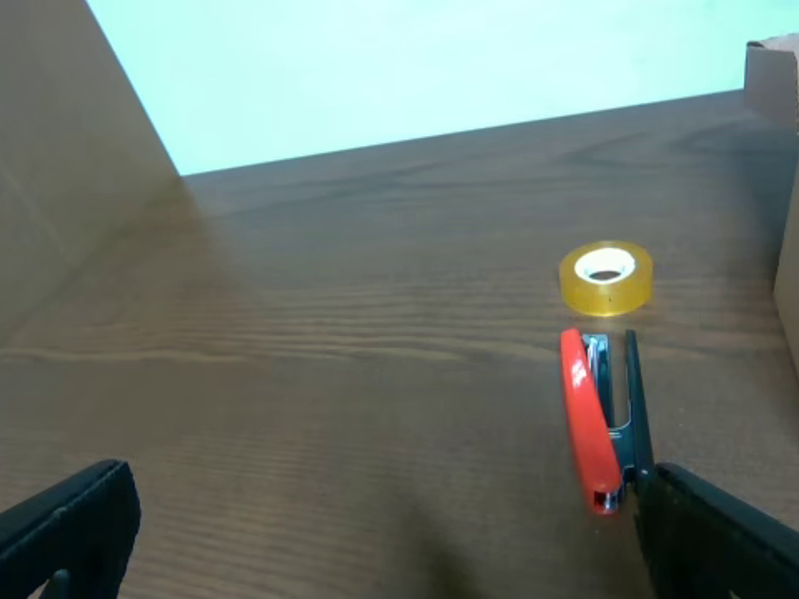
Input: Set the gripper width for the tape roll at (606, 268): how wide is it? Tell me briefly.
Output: roughly 5.3 centimetres
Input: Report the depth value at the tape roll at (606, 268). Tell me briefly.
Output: Close to 34.2 centimetres.
